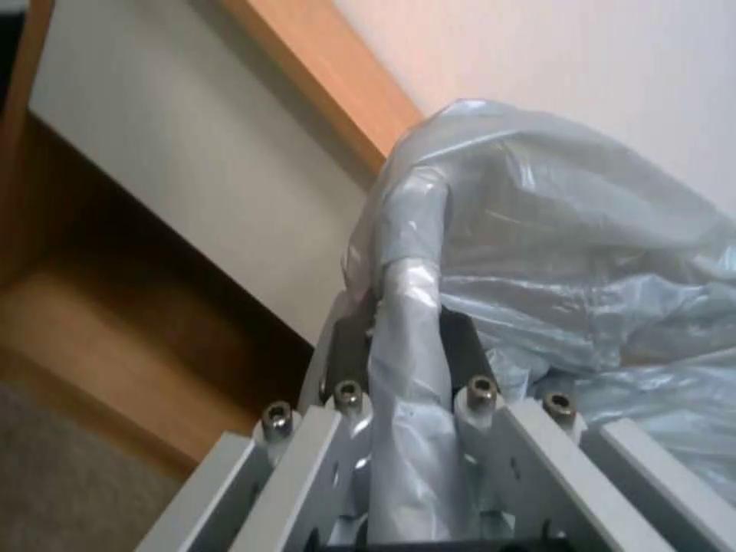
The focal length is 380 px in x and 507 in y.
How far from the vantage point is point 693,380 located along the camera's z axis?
0.174 metres

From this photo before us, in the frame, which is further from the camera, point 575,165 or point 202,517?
point 575,165

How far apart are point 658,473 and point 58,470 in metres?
0.553

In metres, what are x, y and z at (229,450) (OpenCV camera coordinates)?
(-0.032, 0.029, 0.086)

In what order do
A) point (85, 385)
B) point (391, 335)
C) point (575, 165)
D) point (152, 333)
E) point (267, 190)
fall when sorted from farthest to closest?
1. point (152, 333)
2. point (85, 385)
3. point (267, 190)
4. point (575, 165)
5. point (391, 335)

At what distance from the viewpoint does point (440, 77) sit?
0.570m

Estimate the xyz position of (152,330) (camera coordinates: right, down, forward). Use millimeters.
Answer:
(-299, 50, 516)

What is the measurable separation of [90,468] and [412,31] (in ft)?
1.967

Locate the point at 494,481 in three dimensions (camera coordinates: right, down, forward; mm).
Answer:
(32, 38, 95)

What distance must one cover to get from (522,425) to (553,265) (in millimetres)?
105

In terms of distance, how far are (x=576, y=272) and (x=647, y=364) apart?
0.172ft

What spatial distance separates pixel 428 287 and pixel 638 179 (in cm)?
10.8

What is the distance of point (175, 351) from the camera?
0.526 m

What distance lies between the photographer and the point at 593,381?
0.179 meters

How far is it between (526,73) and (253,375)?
552 mm

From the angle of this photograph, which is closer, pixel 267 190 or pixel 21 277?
pixel 267 190

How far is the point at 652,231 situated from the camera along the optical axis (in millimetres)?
165

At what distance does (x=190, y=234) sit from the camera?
1.092ft

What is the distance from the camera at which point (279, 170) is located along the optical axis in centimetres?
31.0

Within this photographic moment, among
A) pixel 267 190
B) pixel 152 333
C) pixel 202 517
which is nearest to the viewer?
pixel 202 517

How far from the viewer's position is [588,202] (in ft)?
0.528

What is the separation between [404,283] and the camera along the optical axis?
0.128 meters
